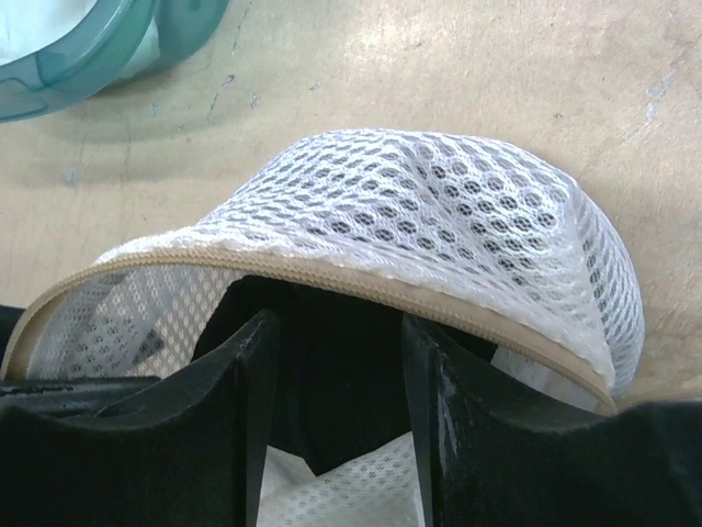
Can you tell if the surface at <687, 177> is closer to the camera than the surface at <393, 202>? No.
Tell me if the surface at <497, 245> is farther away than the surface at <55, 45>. No.
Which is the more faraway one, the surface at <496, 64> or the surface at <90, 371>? The surface at <496, 64>.
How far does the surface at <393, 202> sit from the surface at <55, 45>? 18.4 centimetres.
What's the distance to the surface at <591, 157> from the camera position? 20.0 centimetres.
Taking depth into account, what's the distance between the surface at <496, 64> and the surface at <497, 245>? 14.8 centimetres.
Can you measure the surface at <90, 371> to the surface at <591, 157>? 20.2 centimetres.
